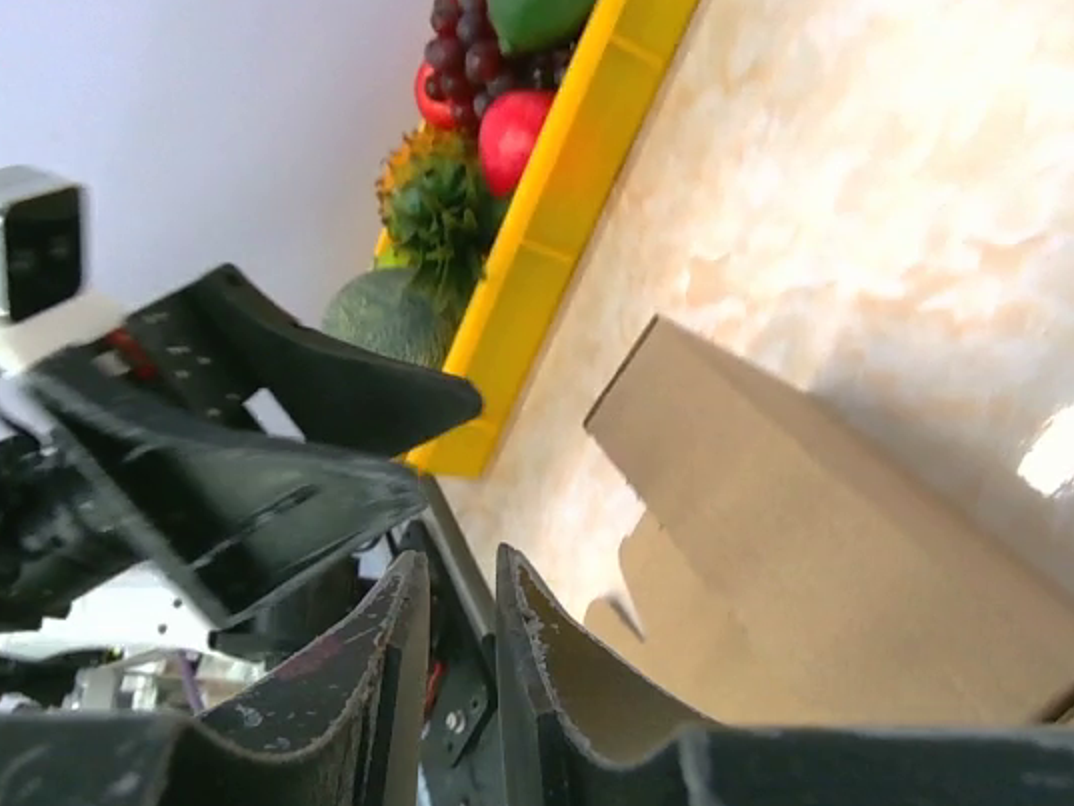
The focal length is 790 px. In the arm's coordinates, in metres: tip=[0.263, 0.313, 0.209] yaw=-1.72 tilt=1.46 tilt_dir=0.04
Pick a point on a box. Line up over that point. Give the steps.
Box: at (803, 535)
Spot straight below the gripper: (806, 635)
Gap right in the picture ≈ 0.004 m
Gap up in the picture ≈ 0.026 m
Picture right, in the arm's axes = (cos(yaw), sin(yaw)) = (cos(-1.72), sin(-1.72)) = (-0.149, -0.989)
Picture up, in the arm's axes = (-sin(yaw), cos(yaw)) = (0.989, -0.149)
Move = gap right × picture right + gap up × picture up = 0.004 × (-0.149, -0.989) + 0.026 × (0.989, -0.149) = (0.025, -0.008) m
Target = tip + move = (0.263, 0.313) + (0.025, -0.008) = (0.288, 0.305) m
Distance to move = √(0.025² + (-0.008)²) = 0.026 m
Lined up to begin with (within 0.02 m)? 0.026 ≥ 0.02, so no
